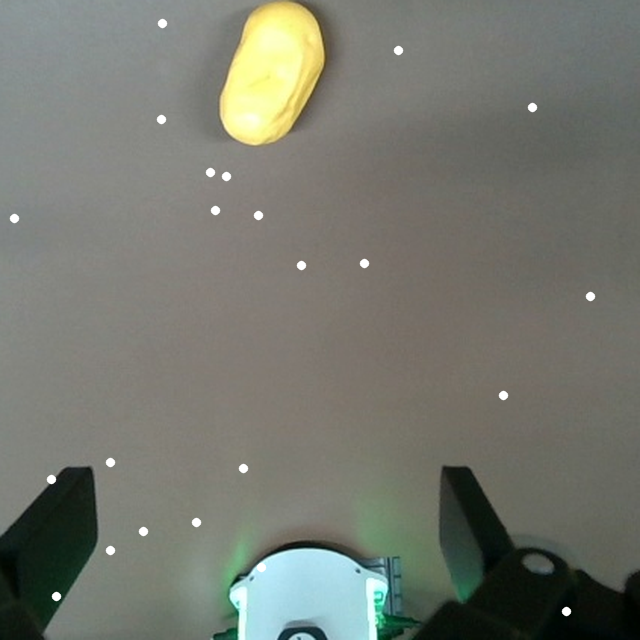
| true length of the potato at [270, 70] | 93 millimeters |
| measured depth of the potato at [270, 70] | 371 millimeters |
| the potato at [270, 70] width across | 56 millimeters |
